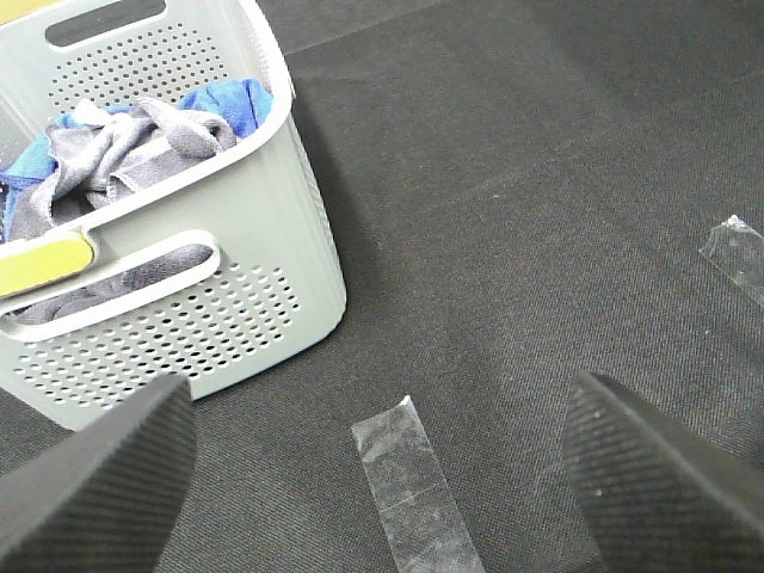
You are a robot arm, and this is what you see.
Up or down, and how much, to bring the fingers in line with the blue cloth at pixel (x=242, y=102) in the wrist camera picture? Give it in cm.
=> 1.9 cm up.
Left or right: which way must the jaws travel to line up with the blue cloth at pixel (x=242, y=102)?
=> Left.
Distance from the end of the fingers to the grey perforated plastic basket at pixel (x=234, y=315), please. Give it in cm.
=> 27.0 cm.
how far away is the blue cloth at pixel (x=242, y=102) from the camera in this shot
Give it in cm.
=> 51.6 cm.
